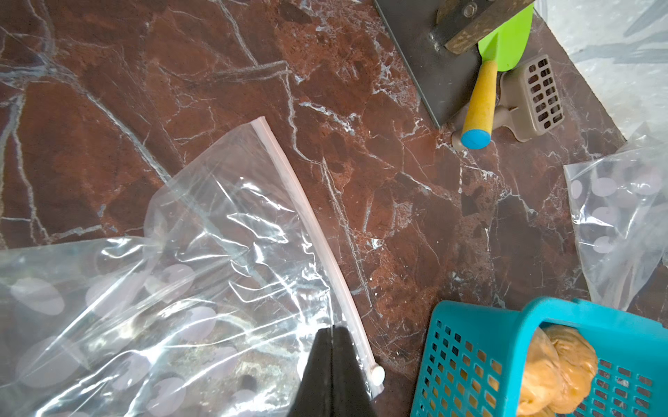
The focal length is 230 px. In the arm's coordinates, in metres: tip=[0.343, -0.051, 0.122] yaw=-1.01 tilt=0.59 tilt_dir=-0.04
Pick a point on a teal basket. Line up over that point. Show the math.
Teal basket: pixel (471, 369)
Spot straight below the gripper: (285, 272)
Error right in the image ≈ 0.133 m
Error up in the image ≈ -0.067 m
Image right, in the arm's axes = (cos(yaw), sin(yaw)) = (cos(-1.01), sin(-1.01)) = (0.532, -0.847)
Image up, in the arm's axes = (-sin(yaw), cos(yaw)) = (0.847, 0.532)
Move = error right × image right + error up × image up = 0.133 × (0.532, -0.847) + (-0.067) × (0.847, 0.532) = (0.014, -0.148) m
Goal = tip + move = (0.343, -0.051) + (0.014, -0.148) = (0.357, -0.199) m
Distance to move = √(0.014² + (-0.148)²) = 0.149 m
Lined up already (within 0.02 m)? 0.149 ≥ 0.02, so no
